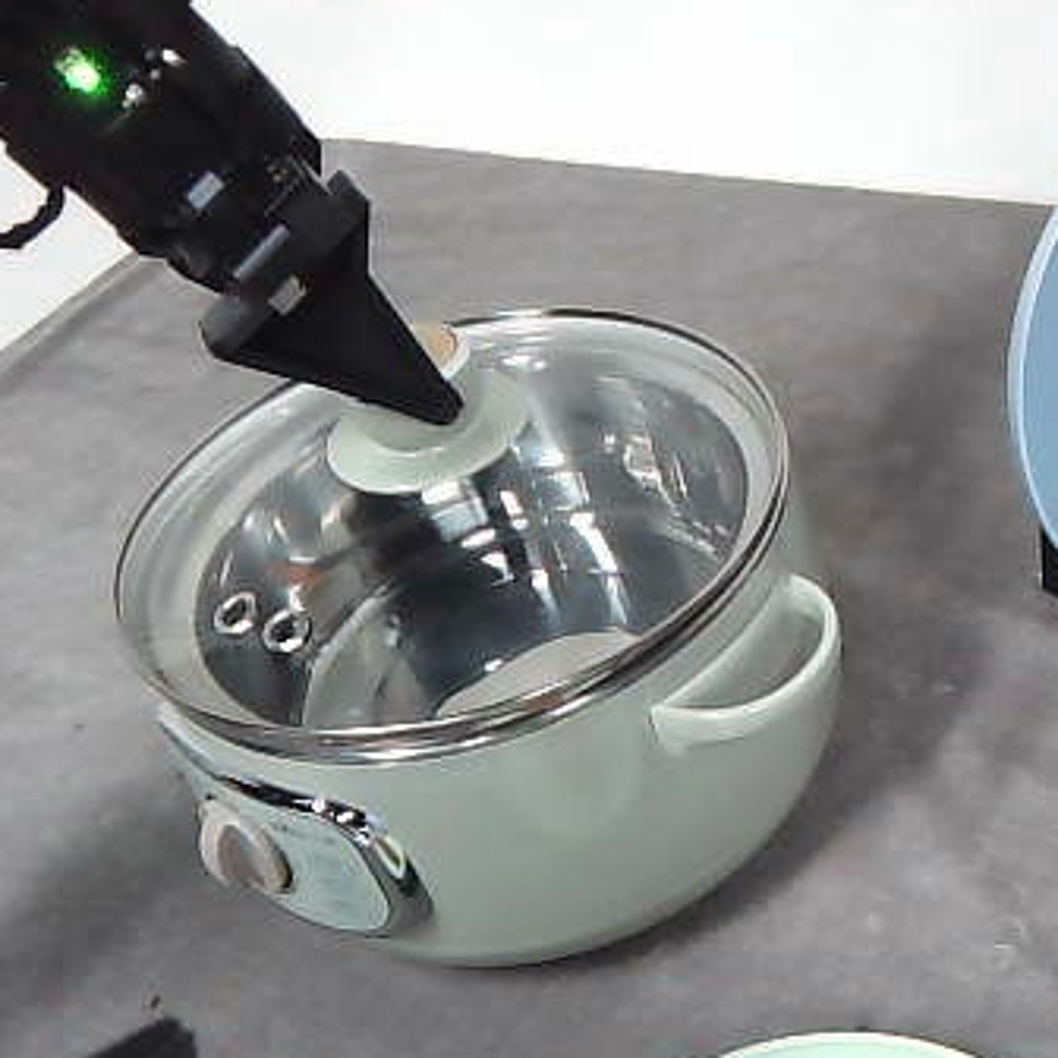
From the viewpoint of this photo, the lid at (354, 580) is 59.5 cm away.
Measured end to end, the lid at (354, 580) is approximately 23.9 cm.
